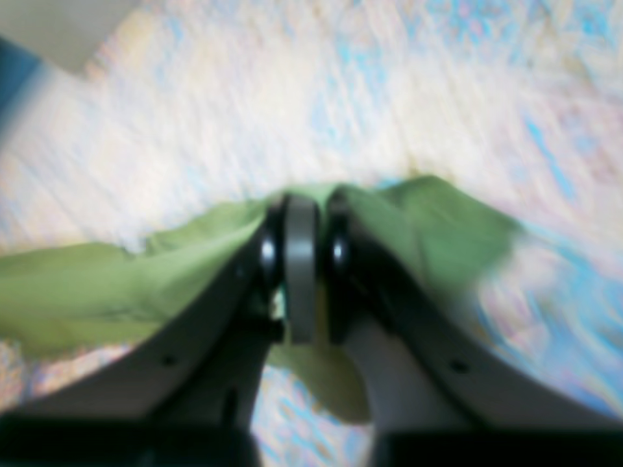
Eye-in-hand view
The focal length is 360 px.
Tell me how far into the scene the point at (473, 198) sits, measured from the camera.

~0.256 metres

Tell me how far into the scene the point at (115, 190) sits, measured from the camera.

~0.548 metres

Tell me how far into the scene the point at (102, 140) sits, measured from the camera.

~0.605 metres

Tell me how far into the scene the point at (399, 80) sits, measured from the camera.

~0.320 metres

